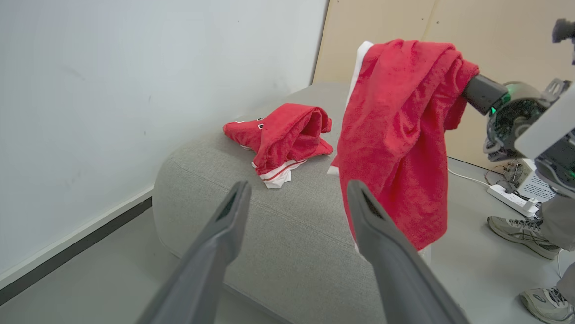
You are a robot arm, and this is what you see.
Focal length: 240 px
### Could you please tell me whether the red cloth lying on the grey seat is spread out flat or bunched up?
It is bunched up in a loose heap.

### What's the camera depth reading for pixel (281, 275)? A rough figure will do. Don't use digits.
forty-one centimetres

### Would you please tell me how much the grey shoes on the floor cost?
I can't tell the price of the shoes from the photo.

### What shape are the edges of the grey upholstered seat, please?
Rounded

